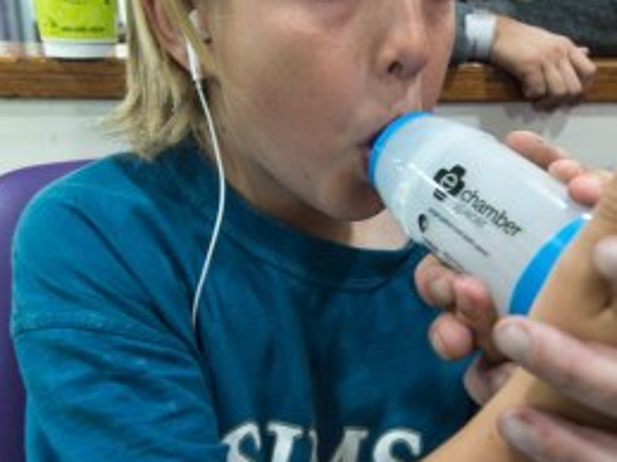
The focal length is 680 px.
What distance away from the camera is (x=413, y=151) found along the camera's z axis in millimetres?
458

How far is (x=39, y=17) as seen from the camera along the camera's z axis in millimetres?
764

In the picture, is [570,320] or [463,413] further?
[463,413]

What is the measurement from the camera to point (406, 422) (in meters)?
0.62

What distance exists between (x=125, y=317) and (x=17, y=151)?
1.34ft

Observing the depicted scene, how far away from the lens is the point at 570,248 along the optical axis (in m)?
0.30

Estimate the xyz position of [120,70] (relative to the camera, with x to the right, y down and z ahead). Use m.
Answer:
(-0.20, -0.18, 0.77)

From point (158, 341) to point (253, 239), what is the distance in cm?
11

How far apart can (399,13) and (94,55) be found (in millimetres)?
413

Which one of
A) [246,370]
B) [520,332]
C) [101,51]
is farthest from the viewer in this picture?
[101,51]

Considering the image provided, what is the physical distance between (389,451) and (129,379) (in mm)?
255

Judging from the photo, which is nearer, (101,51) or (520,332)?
(520,332)

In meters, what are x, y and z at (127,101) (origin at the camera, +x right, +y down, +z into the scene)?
(-0.16, -0.12, 0.66)

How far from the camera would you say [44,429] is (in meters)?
0.51

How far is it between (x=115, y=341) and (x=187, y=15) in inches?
9.7

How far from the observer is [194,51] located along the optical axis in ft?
1.77

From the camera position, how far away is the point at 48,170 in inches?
28.5

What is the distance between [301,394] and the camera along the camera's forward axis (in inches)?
23.3

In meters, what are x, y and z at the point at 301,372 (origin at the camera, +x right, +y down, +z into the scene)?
(0.00, 0.12, 0.59)

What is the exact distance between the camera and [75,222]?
0.55 meters

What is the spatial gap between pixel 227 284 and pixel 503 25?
0.47 m

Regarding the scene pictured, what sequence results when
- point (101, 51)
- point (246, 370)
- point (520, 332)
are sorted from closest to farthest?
1. point (520, 332)
2. point (246, 370)
3. point (101, 51)

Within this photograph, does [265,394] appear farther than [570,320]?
Yes
